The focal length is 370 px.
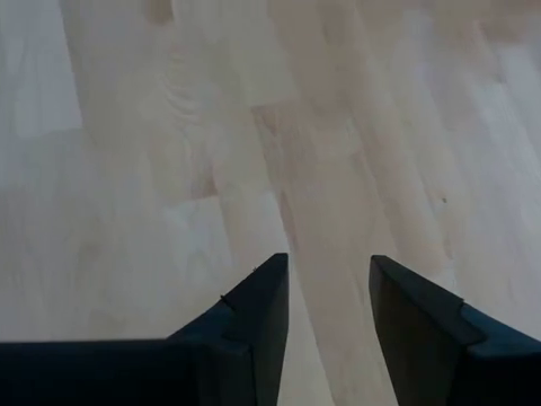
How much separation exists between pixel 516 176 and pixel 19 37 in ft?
1.45

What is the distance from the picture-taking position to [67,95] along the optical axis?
0.957ft

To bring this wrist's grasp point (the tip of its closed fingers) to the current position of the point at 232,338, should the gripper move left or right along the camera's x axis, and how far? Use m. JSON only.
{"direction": "left", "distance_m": 0.024}

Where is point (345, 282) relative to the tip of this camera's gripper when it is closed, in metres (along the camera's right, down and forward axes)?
(0.041, 0.043, 0.176)

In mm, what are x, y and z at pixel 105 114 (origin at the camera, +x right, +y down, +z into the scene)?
(-128, -69, 292)

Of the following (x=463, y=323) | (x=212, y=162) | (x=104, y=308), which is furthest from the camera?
(x=212, y=162)

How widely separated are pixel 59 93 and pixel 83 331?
179 millimetres

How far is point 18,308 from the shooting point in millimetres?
252

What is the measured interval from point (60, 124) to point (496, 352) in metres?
0.31

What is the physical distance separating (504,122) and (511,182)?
61mm

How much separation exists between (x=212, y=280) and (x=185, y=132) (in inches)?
4.66

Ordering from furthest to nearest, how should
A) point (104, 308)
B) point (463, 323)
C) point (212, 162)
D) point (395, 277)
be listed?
1. point (212, 162)
2. point (104, 308)
3. point (395, 277)
4. point (463, 323)

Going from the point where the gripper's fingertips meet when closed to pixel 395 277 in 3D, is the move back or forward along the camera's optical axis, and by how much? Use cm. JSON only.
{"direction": "back", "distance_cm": 2.4}

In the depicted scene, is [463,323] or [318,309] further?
[318,309]

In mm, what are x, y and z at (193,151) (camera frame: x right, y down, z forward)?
(-60, -40, 295)

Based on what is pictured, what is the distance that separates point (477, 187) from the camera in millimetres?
321

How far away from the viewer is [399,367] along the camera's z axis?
82 millimetres

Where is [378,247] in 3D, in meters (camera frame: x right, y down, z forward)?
(0.088, 0.036, 0.295)

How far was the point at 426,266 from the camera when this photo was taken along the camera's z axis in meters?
0.30

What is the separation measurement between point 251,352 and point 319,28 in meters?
0.34

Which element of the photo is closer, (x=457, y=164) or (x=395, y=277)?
(x=395, y=277)

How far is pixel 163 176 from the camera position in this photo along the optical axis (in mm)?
287

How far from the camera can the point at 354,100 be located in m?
0.33

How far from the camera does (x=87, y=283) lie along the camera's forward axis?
0.858 feet

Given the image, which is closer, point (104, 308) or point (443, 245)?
point (104, 308)

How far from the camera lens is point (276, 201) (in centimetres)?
29.4

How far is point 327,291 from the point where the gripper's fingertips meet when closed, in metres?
0.18
